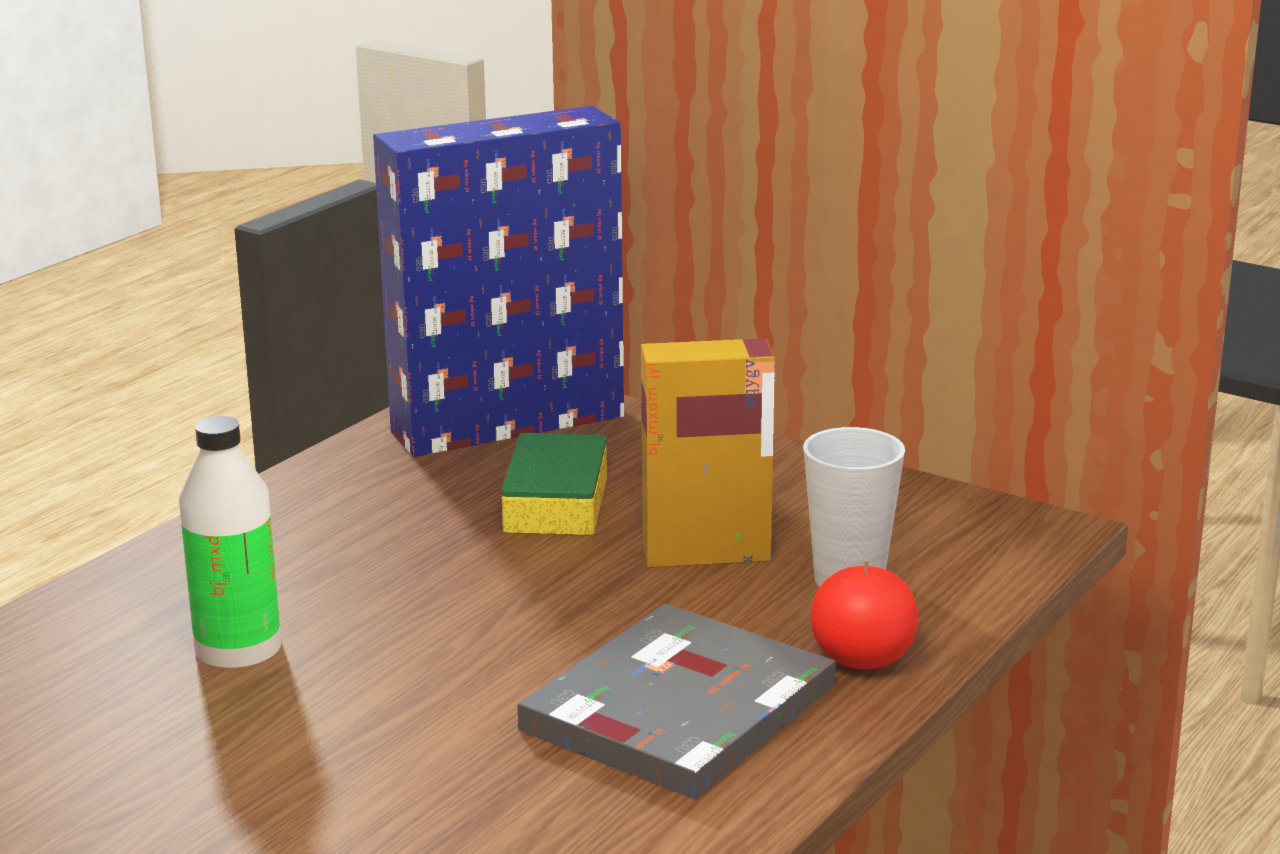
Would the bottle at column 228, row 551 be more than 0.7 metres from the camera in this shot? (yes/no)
yes

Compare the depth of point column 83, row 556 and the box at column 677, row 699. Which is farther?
point column 83, row 556

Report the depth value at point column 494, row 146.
1.76 metres

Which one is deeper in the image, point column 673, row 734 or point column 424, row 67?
point column 424, row 67

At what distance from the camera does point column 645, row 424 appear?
1.61 metres

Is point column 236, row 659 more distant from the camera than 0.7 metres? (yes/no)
yes

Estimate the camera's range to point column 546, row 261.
1.82 metres

